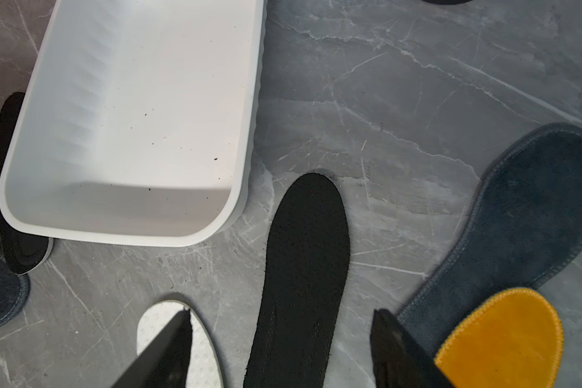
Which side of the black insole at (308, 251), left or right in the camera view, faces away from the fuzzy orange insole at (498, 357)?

Left.

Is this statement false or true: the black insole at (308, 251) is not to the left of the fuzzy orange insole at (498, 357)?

False.

